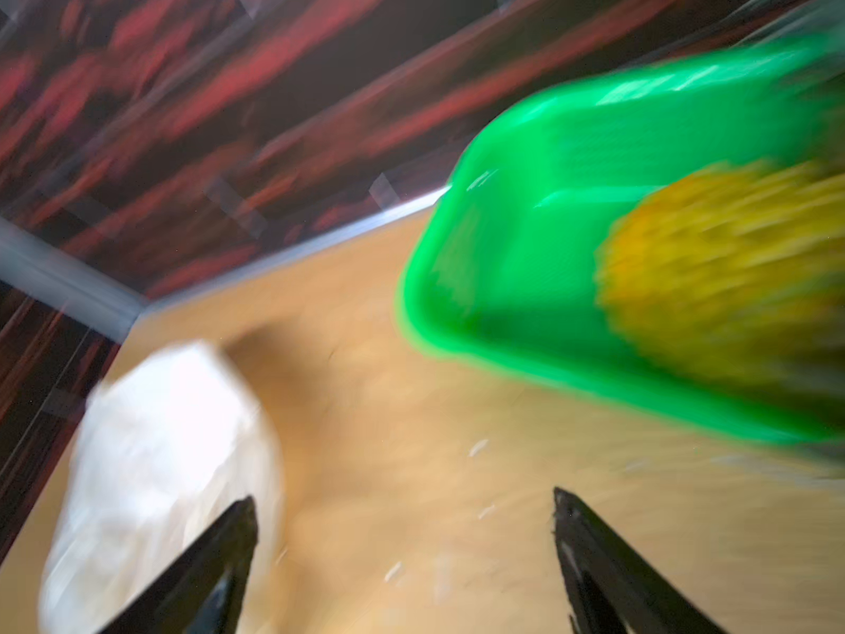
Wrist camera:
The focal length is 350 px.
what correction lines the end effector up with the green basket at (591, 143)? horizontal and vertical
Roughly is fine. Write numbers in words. Right by eighteen centimetres and up by seven centimetres.
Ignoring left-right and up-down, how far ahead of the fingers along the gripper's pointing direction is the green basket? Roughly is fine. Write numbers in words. Thirty centimetres.
